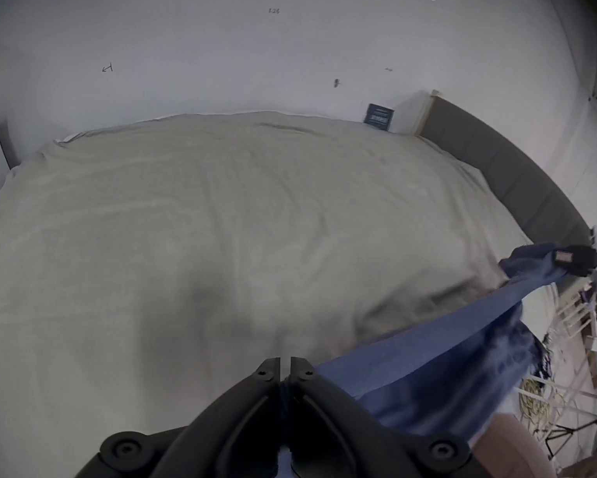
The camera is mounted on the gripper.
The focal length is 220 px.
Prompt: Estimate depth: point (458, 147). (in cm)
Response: 88.8 cm.

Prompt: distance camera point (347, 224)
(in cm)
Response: 39.5 cm.

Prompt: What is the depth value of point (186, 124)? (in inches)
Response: 23.7 in.

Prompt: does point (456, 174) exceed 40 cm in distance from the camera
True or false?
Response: True.

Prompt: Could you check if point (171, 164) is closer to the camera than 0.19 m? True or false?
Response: False.

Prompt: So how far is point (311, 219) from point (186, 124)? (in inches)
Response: 22.0 in.

